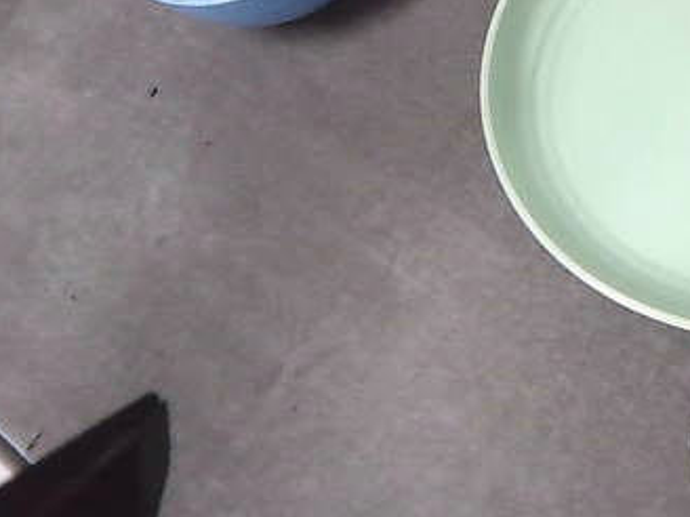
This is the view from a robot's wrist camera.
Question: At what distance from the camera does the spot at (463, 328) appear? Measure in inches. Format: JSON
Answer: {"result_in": 13.6}

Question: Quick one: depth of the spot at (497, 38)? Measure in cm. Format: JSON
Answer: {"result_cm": 35.3}

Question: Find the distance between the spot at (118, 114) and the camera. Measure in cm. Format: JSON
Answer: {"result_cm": 44.1}

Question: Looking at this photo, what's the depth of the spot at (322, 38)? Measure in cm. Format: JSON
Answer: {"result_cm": 41.1}

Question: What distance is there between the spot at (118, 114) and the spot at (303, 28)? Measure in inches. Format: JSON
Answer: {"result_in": 3.7}

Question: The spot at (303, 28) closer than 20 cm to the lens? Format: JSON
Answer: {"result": false}

